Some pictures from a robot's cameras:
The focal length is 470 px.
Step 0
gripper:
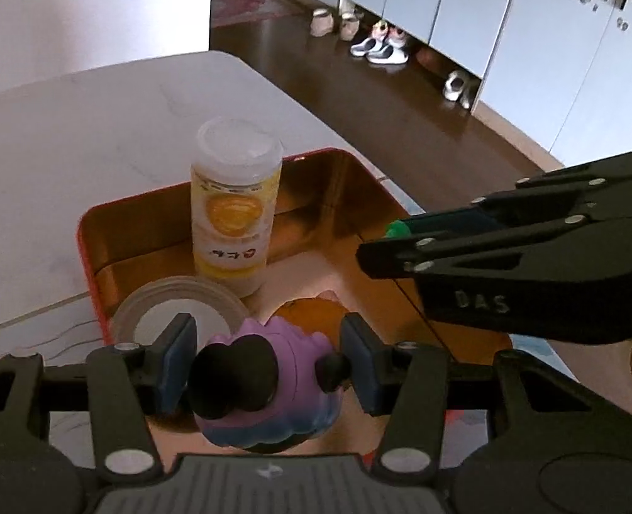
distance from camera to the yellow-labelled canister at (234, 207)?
Roughly 22.6 centimeters from the viewpoint.
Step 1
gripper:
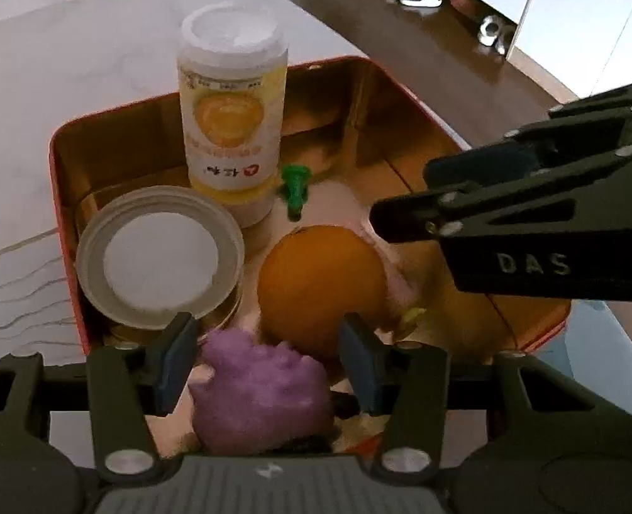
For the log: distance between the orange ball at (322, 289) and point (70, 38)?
Around 33.5 centimeters, point to point.
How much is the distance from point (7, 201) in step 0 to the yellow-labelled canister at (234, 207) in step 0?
The distance is about 21.9 centimeters.
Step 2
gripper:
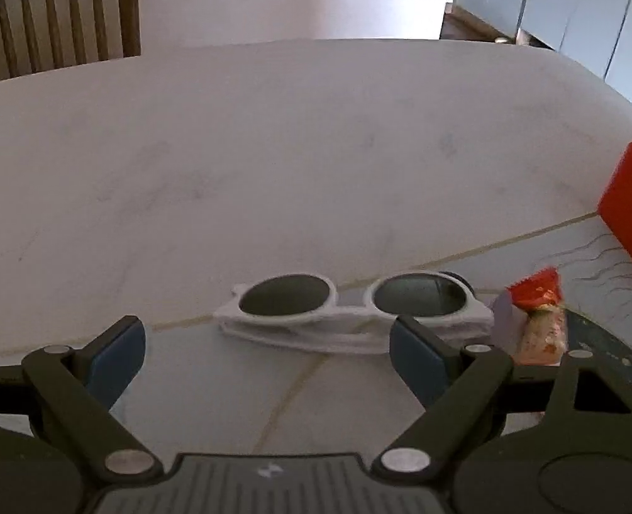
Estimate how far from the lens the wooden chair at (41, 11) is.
Roughly 77.0 centimeters from the viewpoint.
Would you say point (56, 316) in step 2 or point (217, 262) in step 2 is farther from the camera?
Point (217, 262) in step 2, I'd say.
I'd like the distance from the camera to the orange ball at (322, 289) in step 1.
Roughly 17.7 centimeters from the viewpoint.
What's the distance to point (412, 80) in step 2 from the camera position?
It's about 41.7 centimeters away.
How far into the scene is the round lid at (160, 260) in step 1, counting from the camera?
20.3 centimeters, roughly.
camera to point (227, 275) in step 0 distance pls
About 26.7 centimeters.
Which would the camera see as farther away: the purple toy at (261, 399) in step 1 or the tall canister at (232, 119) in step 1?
That would be the tall canister.
